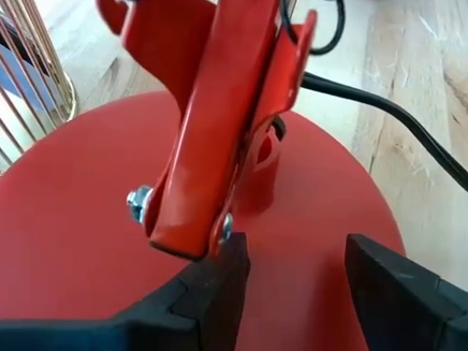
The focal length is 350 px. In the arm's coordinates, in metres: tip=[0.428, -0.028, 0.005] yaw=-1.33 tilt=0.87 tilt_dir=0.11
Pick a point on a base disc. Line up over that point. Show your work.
Base disc: pixel (306, 228)
Spot straight below the gripper: (292, 255)
Gap right in the image ≈ 0.006 m
Gap up in the image ≈ 0.010 m
Image right, in the arm's axes = (cos(yaw), sin(yaw)) = (cos(-1.33), sin(-1.33)) = (0.238, -0.971)
Image up, in the arm's axes = (-sin(yaw), cos(yaw)) = (0.971, 0.238)
Move = gap right × image right + gap up × image up = 0.006 × (0.238, -0.971) + 0.010 × (0.971, 0.238) = (0.011, -0.003) m
Goal = tip + move = (0.428, -0.028) + (0.011, -0.003) = (0.439, -0.031) m
Distance to move = √(0.011² + (-0.003)²) = 0.011 m
Lined up before the move (within 0.02 m)? 0.011 < 0.02, so yes
